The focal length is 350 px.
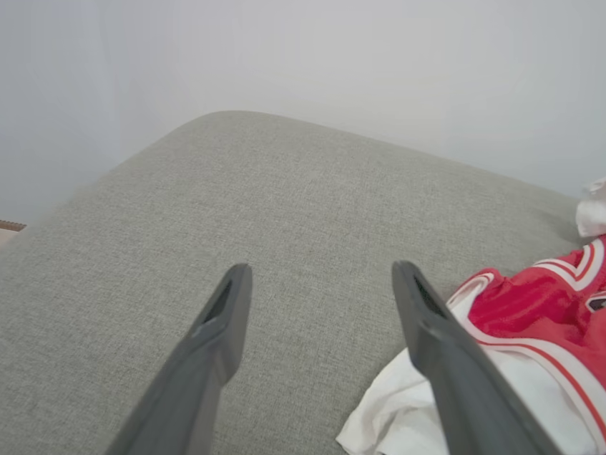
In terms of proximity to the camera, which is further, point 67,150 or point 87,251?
point 67,150

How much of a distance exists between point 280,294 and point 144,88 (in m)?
0.624

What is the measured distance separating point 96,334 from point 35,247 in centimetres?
10.8

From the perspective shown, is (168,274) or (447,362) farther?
(168,274)

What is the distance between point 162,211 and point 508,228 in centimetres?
32.0

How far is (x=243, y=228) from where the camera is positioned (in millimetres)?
296

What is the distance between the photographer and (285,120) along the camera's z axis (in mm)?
501

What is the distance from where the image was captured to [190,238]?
284mm

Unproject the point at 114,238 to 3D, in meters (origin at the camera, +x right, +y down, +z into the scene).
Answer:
(-0.147, 0.009, 0.282)

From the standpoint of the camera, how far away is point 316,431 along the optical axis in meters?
0.193

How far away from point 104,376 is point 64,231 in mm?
142

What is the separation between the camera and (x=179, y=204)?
1.043 ft

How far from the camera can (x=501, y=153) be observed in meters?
0.575

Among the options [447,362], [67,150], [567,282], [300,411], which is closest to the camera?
[447,362]

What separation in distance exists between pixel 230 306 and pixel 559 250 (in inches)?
13.38

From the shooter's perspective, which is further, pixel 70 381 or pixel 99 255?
pixel 99 255

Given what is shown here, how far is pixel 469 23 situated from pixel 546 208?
11.74 inches

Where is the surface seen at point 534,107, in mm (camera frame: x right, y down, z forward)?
(363, -189, 519)

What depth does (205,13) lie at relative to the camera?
577mm

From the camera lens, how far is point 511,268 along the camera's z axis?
0.283m

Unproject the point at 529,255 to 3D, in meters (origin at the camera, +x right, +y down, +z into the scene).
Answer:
(0.202, 0.025, 0.299)

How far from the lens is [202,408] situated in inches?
2.61

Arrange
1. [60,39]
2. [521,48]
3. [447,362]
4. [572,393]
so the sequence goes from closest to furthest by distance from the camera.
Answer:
[447,362]
[572,393]
[521,48]
[60,39]
